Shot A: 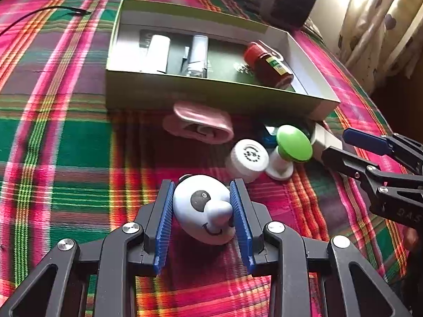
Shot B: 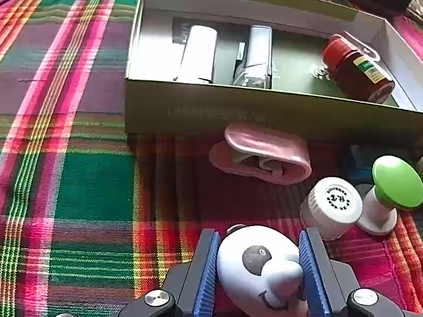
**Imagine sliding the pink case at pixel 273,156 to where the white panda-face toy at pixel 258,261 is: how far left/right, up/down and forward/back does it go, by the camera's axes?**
Left: 0.7 cm, down: 3.7 cm, back: 3.9 cm.

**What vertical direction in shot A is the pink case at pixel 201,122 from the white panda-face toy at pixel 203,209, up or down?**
Up.

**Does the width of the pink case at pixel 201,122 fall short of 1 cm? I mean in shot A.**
Nope.

